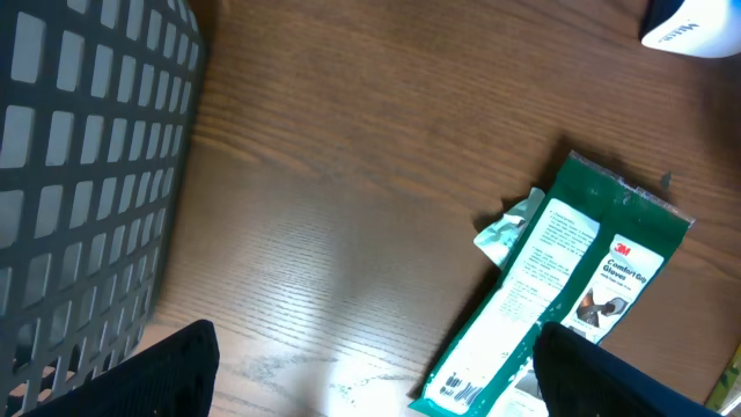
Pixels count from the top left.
(1) How far are the tips of the gripper jaws from the packet at x=603, y=235? Use centimetres.
Solution: 32.2 cm away.
